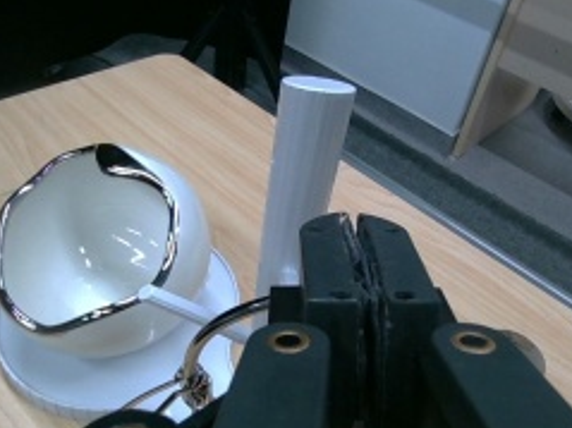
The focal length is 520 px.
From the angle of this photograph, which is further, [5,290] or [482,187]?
[482,187]

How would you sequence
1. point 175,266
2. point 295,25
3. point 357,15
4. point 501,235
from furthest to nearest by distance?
point 295,25, point 357,15, point 501,235, point 175,266

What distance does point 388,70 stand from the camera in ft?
5.603

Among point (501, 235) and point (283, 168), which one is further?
point (501, 235)

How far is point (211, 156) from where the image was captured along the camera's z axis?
1.782 ft

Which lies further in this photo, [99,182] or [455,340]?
[99,182]

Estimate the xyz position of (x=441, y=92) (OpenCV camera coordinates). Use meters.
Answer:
(0.485, -0.380, 1.610)

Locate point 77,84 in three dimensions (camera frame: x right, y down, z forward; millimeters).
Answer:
(-241, -150, 611)

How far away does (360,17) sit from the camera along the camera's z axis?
1.687 meters

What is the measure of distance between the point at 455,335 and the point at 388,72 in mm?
1738

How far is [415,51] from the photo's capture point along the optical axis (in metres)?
1.604

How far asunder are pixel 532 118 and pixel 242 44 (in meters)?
1.134

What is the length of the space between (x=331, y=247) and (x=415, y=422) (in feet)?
0.113

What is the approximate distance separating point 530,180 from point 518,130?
0.297m

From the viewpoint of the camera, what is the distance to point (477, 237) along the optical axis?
1.433 meters

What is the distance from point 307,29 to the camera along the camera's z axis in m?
1.866

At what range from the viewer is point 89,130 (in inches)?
21.66

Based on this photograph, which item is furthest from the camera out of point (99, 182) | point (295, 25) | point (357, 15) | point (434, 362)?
point (295, 25)

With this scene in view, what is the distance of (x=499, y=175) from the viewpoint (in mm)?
1635

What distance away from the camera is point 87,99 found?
592 millimetres

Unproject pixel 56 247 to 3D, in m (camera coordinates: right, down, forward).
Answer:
(-0.158, 0.023, 0.361)

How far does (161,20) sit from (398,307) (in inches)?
64.12

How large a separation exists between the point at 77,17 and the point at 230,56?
1.411 ft
